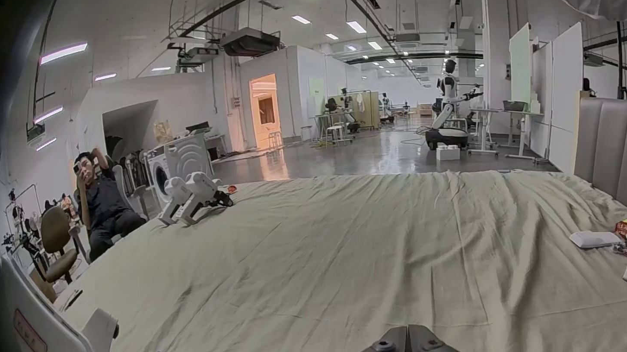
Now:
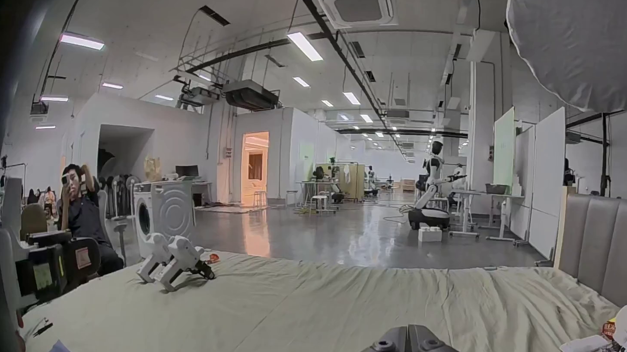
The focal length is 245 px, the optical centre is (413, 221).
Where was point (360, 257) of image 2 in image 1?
[377, 173]
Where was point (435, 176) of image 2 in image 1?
[451, 95]
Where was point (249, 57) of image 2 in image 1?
[242, 6]
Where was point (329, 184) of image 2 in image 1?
[343, 115]
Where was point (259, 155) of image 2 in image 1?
[269, 99]
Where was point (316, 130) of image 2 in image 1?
[324, 64]
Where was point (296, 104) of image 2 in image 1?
[299, 42]
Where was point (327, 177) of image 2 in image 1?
[340, 108]
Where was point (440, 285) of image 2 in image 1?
[452, 183]
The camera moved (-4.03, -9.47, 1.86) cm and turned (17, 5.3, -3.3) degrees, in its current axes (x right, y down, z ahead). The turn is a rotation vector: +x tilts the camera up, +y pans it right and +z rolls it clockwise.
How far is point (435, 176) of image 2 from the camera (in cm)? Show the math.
In image 1: (451, 95)
Lens distortion: too large to triangulate
Depth by eye ≈ 402.2 cm
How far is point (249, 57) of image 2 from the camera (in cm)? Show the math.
In image 1: (242, 6)
Lens distortion: too large to triangulate
Depth by eye ≈ 494.5 cm
